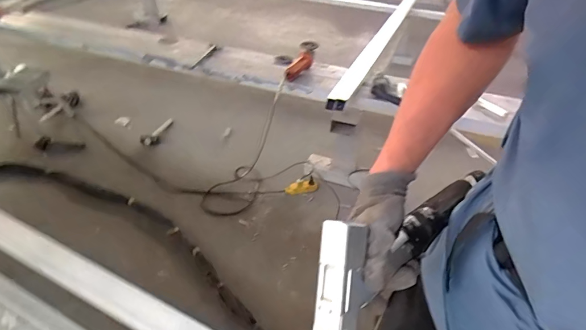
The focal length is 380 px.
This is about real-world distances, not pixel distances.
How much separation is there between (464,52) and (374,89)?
131.3 cm

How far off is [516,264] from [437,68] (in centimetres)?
23.4

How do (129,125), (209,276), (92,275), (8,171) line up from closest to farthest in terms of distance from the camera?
(92,275)
(209,276)
(8,171)
(129,125)

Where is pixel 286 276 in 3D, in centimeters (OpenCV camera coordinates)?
(-2.6, 43.6, 145.8)

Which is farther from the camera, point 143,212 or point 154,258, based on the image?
point 143,212

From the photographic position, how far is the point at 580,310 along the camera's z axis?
0.24 m

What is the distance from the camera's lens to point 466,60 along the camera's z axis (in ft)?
1.40

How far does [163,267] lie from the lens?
4.605ft

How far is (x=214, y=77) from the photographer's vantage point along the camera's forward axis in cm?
187.2

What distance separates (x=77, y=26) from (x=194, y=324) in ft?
7.85

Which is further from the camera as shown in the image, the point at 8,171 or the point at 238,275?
the point at 8,171

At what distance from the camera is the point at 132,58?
7.596ft

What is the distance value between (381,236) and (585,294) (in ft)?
0.57

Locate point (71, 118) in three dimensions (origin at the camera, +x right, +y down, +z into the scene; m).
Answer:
(-1.414, -0.290, 2.465)

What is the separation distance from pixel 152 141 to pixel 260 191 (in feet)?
2.40

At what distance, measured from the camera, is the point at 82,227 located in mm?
1530

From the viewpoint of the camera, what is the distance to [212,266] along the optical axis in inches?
57.46

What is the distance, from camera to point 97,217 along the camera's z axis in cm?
162.0

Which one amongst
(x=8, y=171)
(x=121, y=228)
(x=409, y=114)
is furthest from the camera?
(x=8, y=171)

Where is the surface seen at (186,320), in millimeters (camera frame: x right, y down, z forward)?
(-155, 226, 540)

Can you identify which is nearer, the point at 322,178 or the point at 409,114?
the point at 409,114

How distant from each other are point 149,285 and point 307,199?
81.5 cm

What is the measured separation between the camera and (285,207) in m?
1.77
